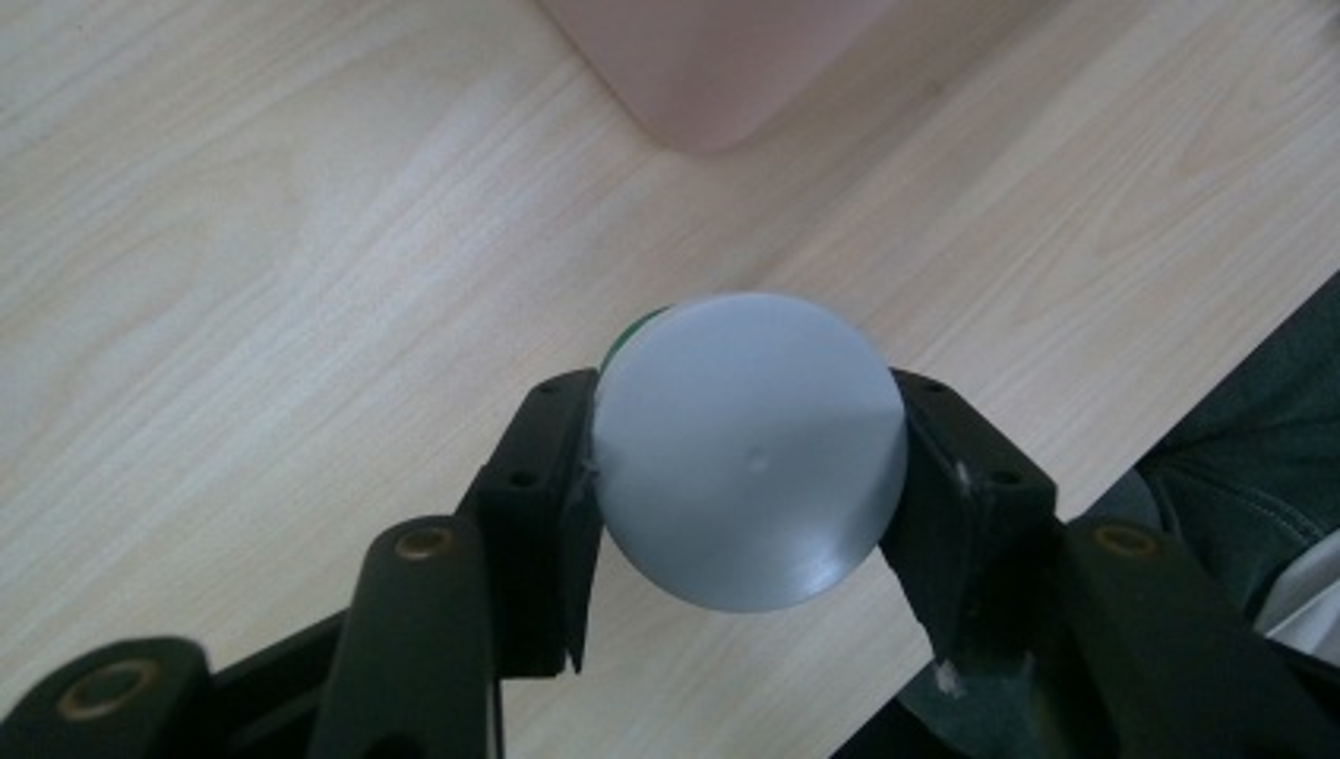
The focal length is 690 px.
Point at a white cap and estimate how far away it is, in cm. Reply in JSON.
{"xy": [750, 431], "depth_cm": 8.4}
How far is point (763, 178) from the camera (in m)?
0.214
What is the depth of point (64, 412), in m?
0.183
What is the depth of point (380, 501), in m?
0.200
